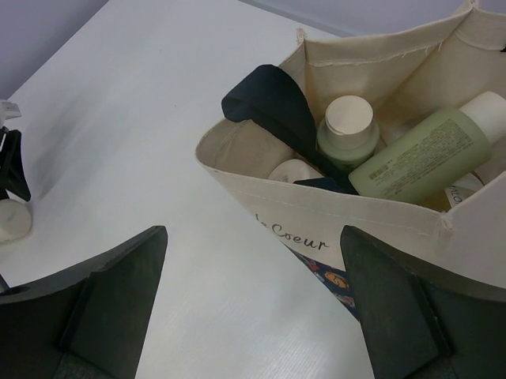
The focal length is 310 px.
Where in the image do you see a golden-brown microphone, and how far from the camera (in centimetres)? golden-brown microphone not visible
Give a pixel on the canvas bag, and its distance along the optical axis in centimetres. (379, 225), 20.3cm
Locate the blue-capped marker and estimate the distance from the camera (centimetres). not in this picture
